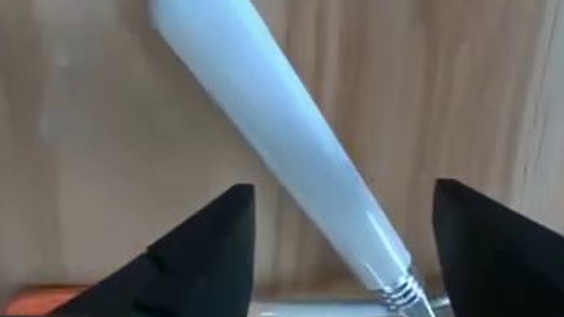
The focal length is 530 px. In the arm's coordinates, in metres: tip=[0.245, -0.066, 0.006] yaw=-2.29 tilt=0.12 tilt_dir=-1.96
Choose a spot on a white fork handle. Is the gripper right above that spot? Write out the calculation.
White fork handle: pixel (272, 130)
Where the gripper would land: (337, 180)
Error right in the image ≈ -0.015 m
Error up in the image ≈ 0.012 m
Image right, in the arm's axes = (cos(yaw), sin(yaw)) = (cos(-2.29), sin(-2.29)) = (-0.659, -0.752)
Image up, in the arm's axes = (-sin(yaw), cos(yaw)) = (0.752, -0.659)
Move = error right × image right + error up × image up = -0.015 × (-0.659, -0.752) + 0.012 × (0.752, -0.659) = (0.019, 0.003) m
Target = tip + move = (0.245, -0.066) + (0.019, 0.003) = (0.264, -0.063) m
Distance to move = √(0.019² + 0.003²) = 0.019 m
Lined up (within 0.02 m)? 0.019 < 0.02, so yes
